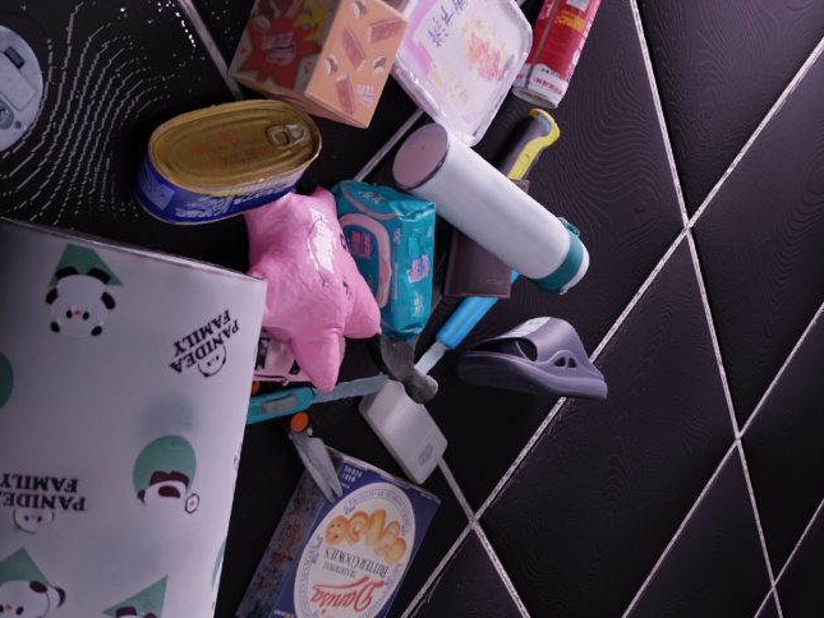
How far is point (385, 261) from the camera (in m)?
1.015
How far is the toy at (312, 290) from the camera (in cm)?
95.8
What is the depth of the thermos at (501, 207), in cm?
109.3
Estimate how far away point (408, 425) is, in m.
1.187
